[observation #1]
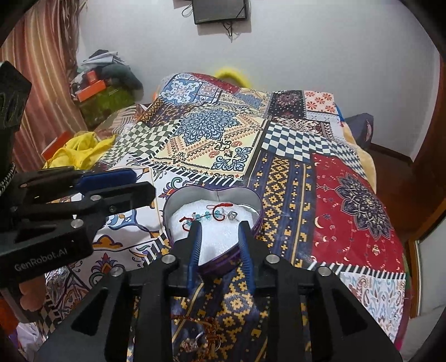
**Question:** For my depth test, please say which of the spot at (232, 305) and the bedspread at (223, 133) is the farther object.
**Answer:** the bedspread at (223, 133)

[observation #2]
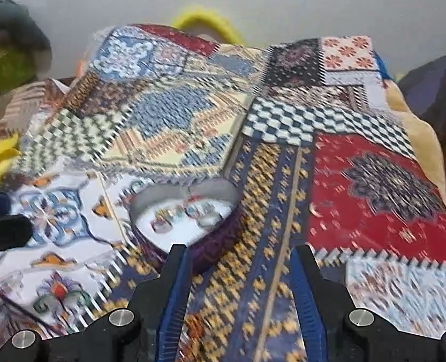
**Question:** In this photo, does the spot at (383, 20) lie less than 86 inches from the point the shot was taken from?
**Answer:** yes

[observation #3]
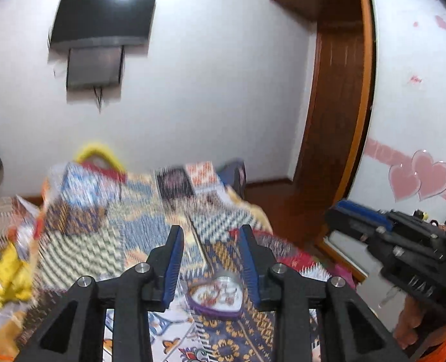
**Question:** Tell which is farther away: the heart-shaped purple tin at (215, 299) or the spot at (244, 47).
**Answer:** the spot at (244, 47)

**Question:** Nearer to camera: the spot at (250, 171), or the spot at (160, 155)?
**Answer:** the spot at (160, 155)

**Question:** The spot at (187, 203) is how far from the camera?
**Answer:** 30 inches

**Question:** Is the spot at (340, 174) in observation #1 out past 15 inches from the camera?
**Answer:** no

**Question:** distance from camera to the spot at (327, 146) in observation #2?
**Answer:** 15 inches

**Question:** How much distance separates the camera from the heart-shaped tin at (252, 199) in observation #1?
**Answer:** 7 inches

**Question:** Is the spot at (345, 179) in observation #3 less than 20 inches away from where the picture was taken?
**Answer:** no

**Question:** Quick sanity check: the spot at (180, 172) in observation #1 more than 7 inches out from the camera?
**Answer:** yes

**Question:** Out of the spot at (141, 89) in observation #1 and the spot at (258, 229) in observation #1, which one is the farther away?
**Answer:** the spot at (141, 89) in observation #1

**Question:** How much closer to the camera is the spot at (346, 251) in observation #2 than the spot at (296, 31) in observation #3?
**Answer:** 52 inches

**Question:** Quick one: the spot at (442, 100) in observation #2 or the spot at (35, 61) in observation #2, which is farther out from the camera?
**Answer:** the spot at (35, 61) in observation #2

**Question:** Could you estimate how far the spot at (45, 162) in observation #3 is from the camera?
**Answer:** 41 inches

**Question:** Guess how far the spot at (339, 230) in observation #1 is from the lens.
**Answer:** 6 inches

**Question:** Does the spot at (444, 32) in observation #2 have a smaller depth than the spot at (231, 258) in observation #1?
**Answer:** no

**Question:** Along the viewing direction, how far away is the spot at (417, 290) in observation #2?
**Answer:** 8 inches

